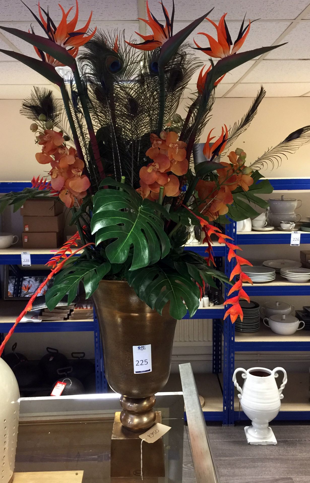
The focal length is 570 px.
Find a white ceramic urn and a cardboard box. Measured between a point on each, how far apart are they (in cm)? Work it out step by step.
White ceramic urn: pixel (259, 402), depth ≈ 310.9 cm
Cardboard box: pixel (41, 207), depth ≈ 323.2 cm
Offset across the image ≈ 162.4 cm
Depth offset = 323.2 - 310.9 = 12.3 cm
Distance = √(offset across the image² + depth offset²) = √(162.4² + 12.3²) = 162.9 cm
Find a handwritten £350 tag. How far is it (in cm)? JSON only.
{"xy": [154, 433], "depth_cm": 171.1}
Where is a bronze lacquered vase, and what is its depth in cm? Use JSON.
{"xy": [120, 352], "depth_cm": 162.5}
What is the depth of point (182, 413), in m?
1.834
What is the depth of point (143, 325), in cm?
160.4
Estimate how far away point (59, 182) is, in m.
1.540
